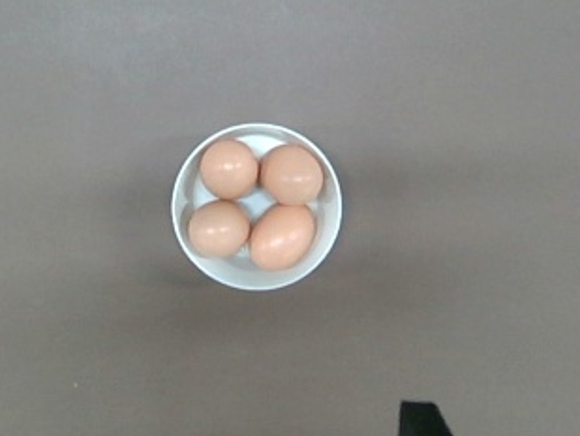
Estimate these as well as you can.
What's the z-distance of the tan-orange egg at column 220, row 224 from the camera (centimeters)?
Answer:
51.0 centimeters from the camera.
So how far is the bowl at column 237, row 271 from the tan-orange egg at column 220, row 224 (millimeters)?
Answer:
That's roughly 42 millimeters.
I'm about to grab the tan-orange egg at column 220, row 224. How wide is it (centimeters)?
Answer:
Approximately 4.3 centimeters.
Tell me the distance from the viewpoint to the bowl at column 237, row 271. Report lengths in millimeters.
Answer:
I'd say 529 millimeters.
